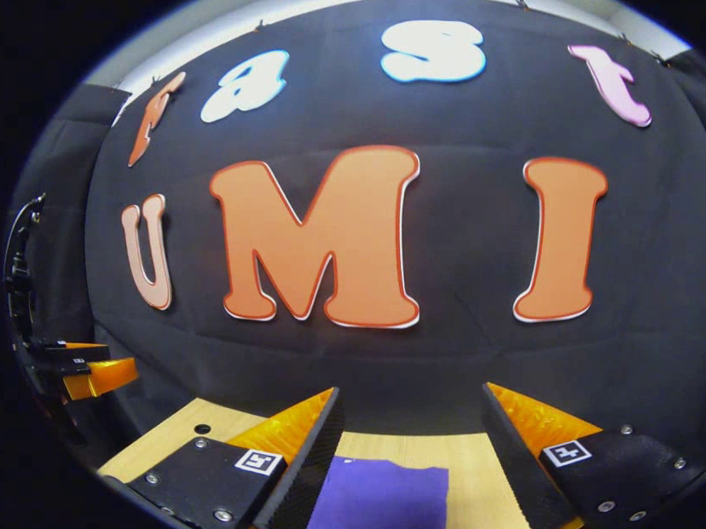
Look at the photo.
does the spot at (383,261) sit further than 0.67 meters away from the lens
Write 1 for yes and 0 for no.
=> 0
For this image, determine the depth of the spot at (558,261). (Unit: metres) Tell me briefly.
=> 0.332 meters.
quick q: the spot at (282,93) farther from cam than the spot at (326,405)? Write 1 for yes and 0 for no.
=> 1
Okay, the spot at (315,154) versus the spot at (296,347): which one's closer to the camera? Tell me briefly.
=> It looks like the spot at (315,154) is nearer.
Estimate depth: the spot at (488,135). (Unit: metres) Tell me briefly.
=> Maybe 0.317 meters.
